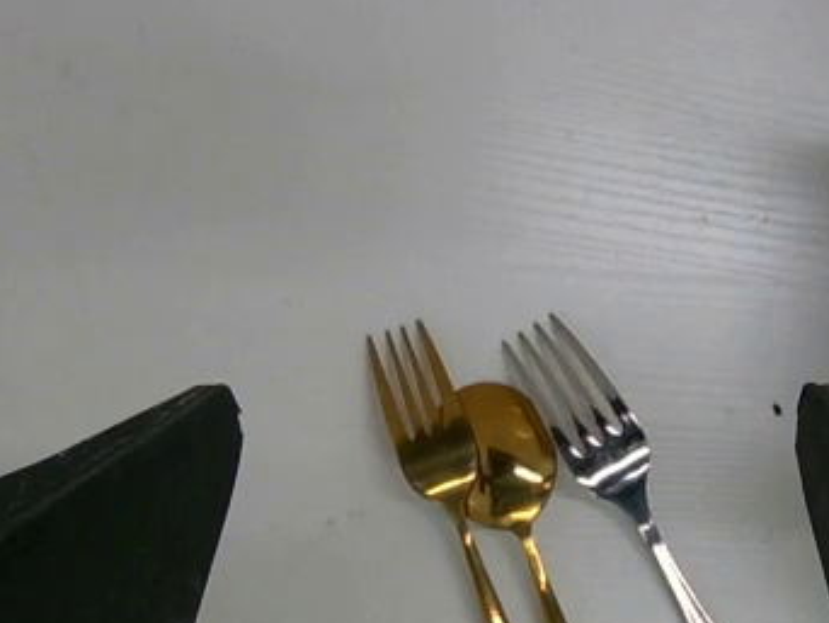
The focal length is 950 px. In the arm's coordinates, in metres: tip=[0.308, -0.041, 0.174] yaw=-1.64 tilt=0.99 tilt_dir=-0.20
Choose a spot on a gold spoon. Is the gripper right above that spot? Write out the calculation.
Gold spoon: pixel (517, 452)
Where the gripper would land: (441, 398)
Gap right in the picture ~ 0.024 m
Gap up in the picture ~ -0.016 m
Picture right, in the arm's axes = (cos(yaw), sin(yaw)) = (cos(-1.64), sin(-1.64)) = (-0.069, -0.998)
Picture up, in the arm's axes = (-sin(yaw), cos(yaw)) = (0.998, -0.069)
Move = gap right * picture right + gap up * picture up = 0.024 * (-0.069, -0.998) + (-0.016) * (0.998, -0.069) = (-0.018, -0.023) m
Target = tip + move = (0.308, -0.041) + (-0.018, -0.023) = (0.290, -0.064) m
Distance to move = sqrt((-0.018)**2 + (-0.023)**2) = 0.029 m
Lined up (within 0.02 m)? 0.029 >= 0.02, so no
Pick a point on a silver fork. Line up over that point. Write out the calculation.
Silver fork: pixel (607, 444)
Where the gripper would land: (441, 398)
Gap right in the picture ~ 0.054 m
Gap up in the picture ~ -0.015 m
Picture right, in the arm's axes = (cos(yaw), sin(yaw)) = (cos(-1.64), sin(-1.64)) = (-0.069, -0.998)
Picture up, in the arm's axes = (-sin(yaw), cos(yaw)) = (0.998, -0.069)
Move = gap right * picture right + gap up * picture up = 0.054 * (-0.069, -0.998) + (-0.015) * (0.998, -0.069) = (-0.019, -0.053) m
Target = tip + move = (0.308, -0.041) + (-0.019, -0.053) = (0.289, -0.094) m
Distance to move = sqrt((-0.019)**2 + (-0.053)**2) = 0.056 m
Lined up before the move (within 0.02 m)? 0.056 >= 0.02, so no
